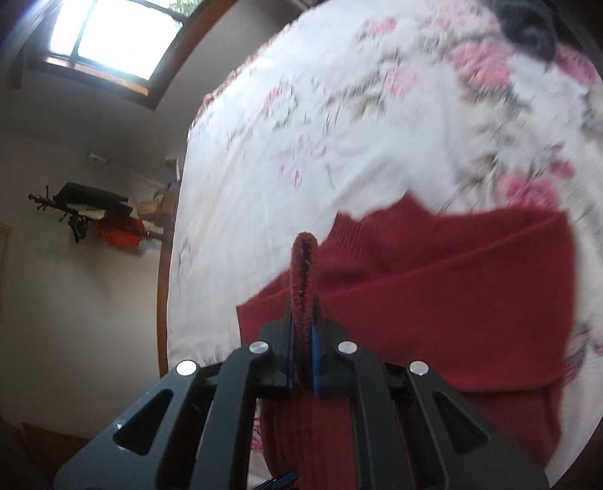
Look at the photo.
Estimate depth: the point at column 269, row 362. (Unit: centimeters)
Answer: It's roughly 7.9 cm from the lens.
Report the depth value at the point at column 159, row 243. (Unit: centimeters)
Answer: I'd estimate 213.9 cm.
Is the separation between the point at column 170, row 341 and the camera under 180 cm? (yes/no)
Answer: Yes.
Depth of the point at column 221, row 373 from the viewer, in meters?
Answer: Around 0.066 m.
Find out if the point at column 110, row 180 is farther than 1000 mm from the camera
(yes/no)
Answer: Yes.
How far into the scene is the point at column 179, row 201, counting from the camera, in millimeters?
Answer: It's about 925 mm away.
